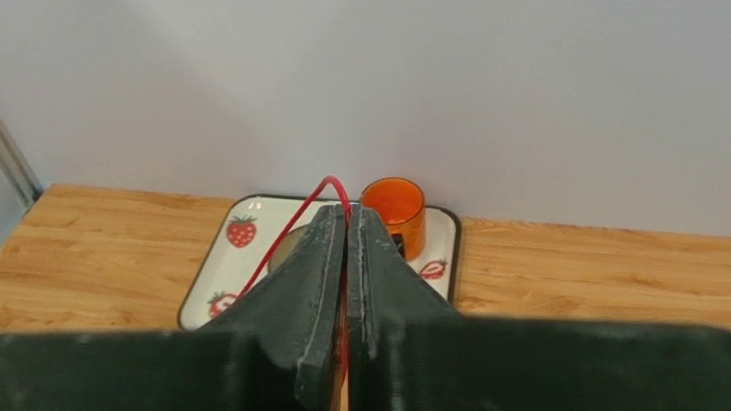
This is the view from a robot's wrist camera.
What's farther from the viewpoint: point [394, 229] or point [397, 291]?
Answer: point [394, 229]
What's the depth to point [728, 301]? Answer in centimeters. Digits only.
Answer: 77.4
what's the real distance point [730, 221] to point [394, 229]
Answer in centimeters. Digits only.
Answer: 43.8
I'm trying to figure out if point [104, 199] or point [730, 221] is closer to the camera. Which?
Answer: point [730, 221]
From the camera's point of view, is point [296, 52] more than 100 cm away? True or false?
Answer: False
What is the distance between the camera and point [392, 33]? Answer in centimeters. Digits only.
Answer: 72.2
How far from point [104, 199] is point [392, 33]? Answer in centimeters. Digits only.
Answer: 59.6
